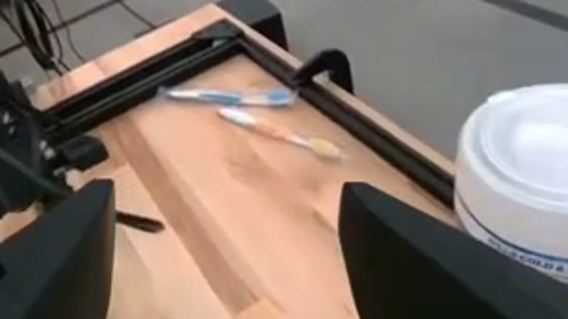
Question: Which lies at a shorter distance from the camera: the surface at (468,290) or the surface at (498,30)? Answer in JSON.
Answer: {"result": "surface at (468,290)"}

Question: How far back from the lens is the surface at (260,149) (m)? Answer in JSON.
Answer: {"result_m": 0.711}

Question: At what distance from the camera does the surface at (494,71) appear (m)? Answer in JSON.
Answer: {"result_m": 2.130}

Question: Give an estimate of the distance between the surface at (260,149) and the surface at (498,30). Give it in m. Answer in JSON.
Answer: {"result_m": 1.838}

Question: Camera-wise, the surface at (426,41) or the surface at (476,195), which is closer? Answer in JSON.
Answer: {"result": "surface at (476,195)"}

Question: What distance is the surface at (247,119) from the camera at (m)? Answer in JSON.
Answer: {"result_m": 0.749}

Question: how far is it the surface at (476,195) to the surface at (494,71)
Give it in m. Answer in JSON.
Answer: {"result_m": 1.894}

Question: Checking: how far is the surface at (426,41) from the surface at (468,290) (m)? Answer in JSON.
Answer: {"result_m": 2.344}

